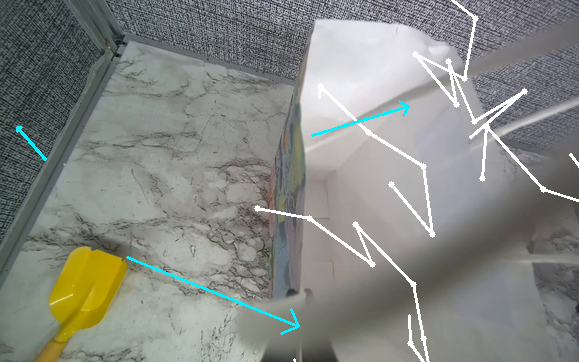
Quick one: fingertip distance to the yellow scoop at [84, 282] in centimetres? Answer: 32.3
